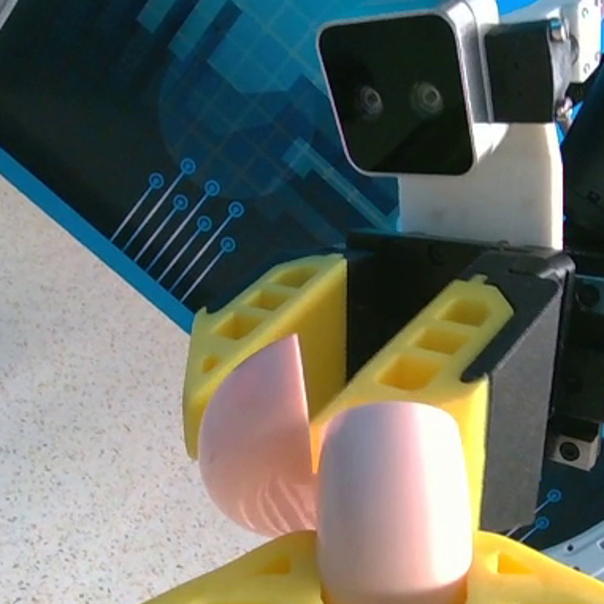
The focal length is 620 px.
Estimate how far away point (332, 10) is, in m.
0.653
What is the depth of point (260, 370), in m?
0.114
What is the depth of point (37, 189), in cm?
72.5
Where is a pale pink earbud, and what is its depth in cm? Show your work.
Position in the image: (393, 489)
Opposite edges: (317, 557), (471, 557)
Span in the image = 471 - 317 = 154 px
True span ~ 1.9 cm
Depth = focal length * true span / span in the image = 620 * 1.9 / 154 = 7.6 cm
